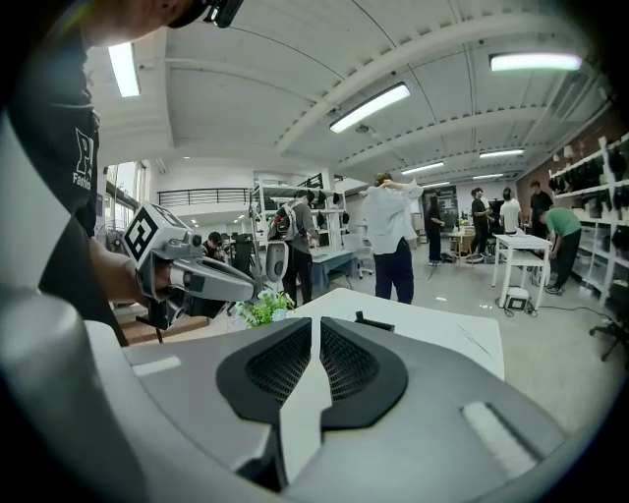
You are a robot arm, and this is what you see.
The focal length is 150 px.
Which is closer to the camera if you compare the spot at pixel <318, 258> and the spot at pixel <417, 258>?
=> spot at pixel <318, 258>
Which is closer to the camera if you compare the spot at pixel <240, 280> and the spot at pixel <443, 279>?
=> spot at pixel <240, 280>
Which is closer to the camera if you compare the spot at pixel <413, 156> and the spot at pixel <318, 330>?
=> spot at pixel <318, 330>
Find the real distance, not the image one, between the spot at pixel <240, 280> and the spot at pixel <417, 258>. Report lengths in metres. Leave out the unit.
=> 4.48
How far into the scene is the spot at pixel <237, 141>, counting from the camera? Report lengths in metres. Leave out the unit.
=> 2.27
What distance is there between the spot at pixel <237, 141> and the spot at pixel <413, 156>? Report lengths in metres. Leave out the unit.
=> 4.48
Measure the spot at pixel <443, 279> to the spot at pixel <318, 330>, straight line. Report lengths in metres. Leave out the unit.
=> 2.86
